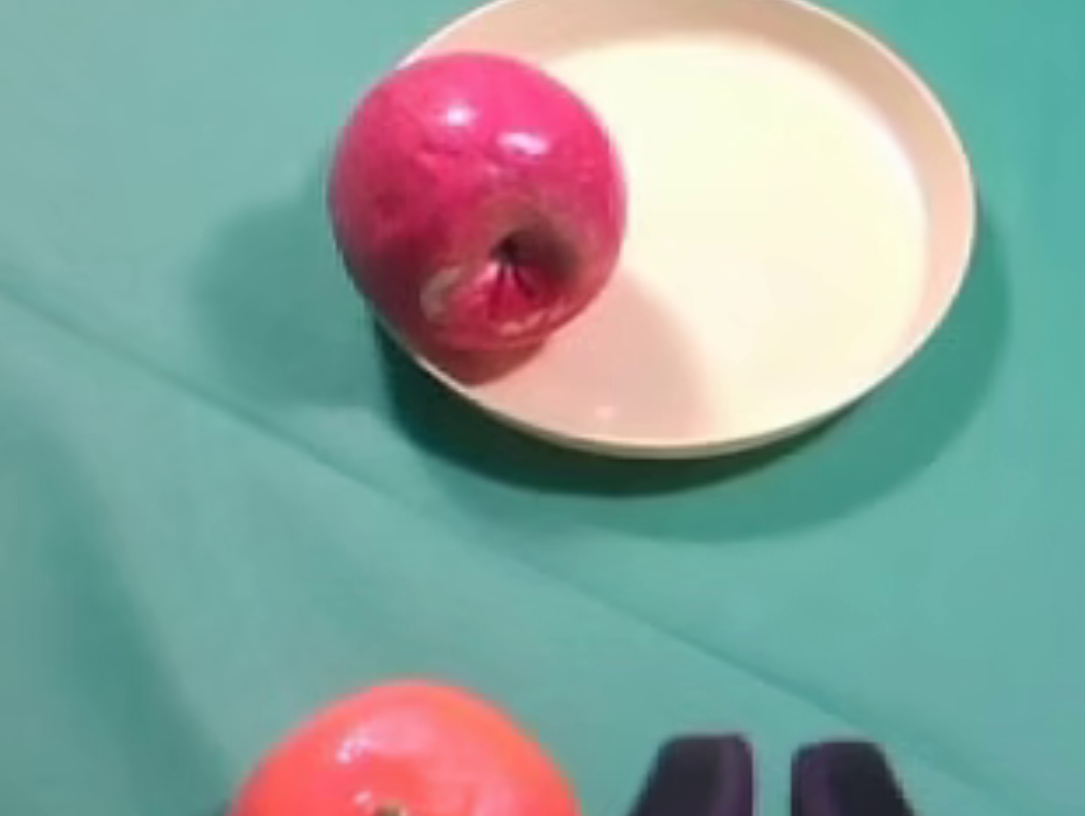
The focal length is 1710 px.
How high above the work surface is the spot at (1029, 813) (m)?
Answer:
0.000
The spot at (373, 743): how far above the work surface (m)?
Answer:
0.055
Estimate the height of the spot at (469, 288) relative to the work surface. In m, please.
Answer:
0.052
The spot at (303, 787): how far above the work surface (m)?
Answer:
0.055
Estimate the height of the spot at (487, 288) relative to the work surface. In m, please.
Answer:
0.051
